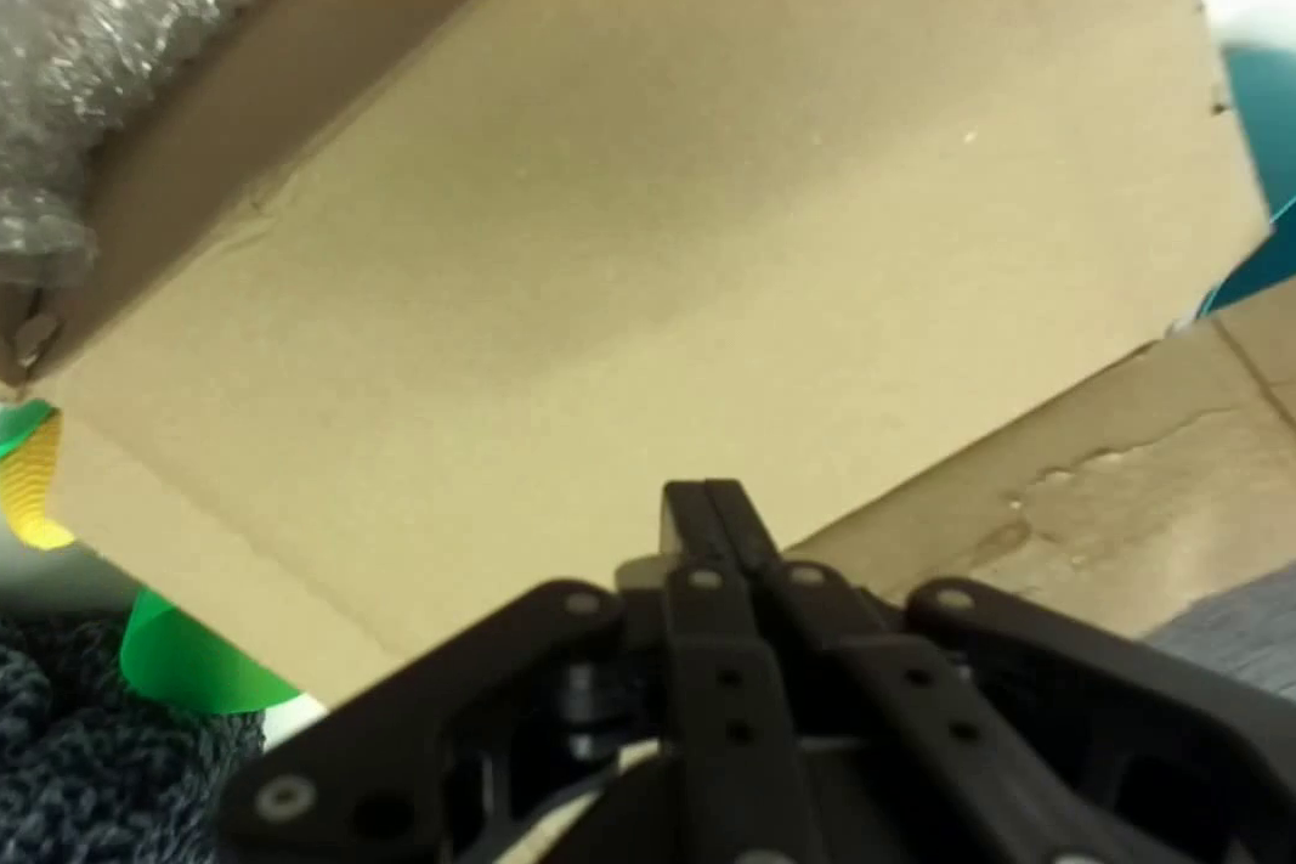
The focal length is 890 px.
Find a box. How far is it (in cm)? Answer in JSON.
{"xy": [560, 246], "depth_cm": 19.7}
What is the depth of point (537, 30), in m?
0.17
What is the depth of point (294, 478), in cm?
22.7
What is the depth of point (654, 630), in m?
0.12
